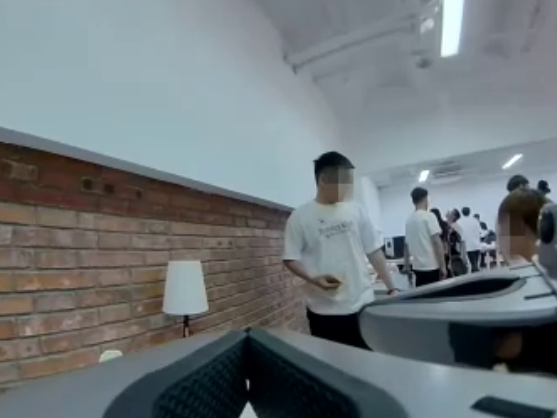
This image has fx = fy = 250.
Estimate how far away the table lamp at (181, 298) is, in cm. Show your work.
True span: about 14.5 cm
Edges: (164, 298), (207, 298)
Span in the image = 207 - 164 = 43 px
Depth = focal length * true span / span in the image = 250 * 14.5 / 43 = 84.3 cm
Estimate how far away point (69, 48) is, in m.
0.532
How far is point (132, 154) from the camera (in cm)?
70.3
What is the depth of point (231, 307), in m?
1.214
